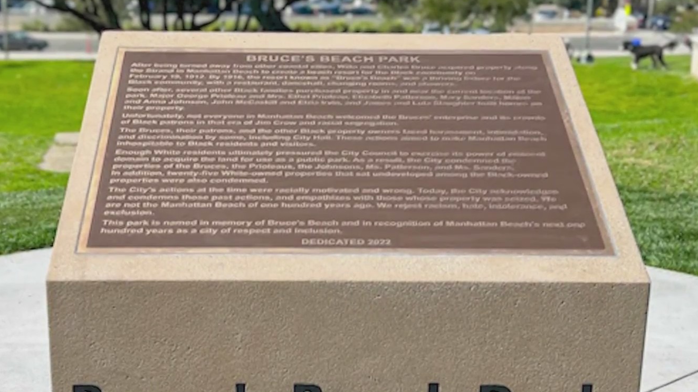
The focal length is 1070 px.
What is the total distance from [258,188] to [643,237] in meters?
5.26

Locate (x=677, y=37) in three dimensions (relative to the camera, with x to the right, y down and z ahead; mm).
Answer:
(16615, -8011, 54438)

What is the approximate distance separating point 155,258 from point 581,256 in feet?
5.22

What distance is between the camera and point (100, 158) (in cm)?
432

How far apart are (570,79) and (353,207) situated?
1262mm

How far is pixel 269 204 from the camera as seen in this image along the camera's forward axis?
416cm

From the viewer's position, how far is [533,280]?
154 inches

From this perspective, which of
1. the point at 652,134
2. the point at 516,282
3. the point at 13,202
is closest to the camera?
the point at 516,282

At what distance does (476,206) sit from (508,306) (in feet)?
1.51

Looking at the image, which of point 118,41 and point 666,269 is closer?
point 118,41

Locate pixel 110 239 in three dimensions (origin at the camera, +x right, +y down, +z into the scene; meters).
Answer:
(-0.90, 0.17, 4.00)

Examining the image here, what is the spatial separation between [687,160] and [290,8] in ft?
220

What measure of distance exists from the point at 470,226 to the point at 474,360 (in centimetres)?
52

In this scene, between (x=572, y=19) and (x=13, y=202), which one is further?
(x=572, y=19)

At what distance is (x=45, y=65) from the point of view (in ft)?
88.3

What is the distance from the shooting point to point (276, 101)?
4.59m

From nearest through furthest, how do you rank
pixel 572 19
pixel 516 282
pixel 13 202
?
pixel 516 282 < pixel 13 202 < pixel 572 19

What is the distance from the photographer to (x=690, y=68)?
2207 centimetres

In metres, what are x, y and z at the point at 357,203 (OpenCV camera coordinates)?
(0.03, 0.03, 4.19)

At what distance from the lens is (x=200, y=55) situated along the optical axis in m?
4.84

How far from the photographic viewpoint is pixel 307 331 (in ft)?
12.9

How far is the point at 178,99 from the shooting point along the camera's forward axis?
457cm

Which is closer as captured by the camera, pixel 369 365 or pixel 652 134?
pixel 369 365
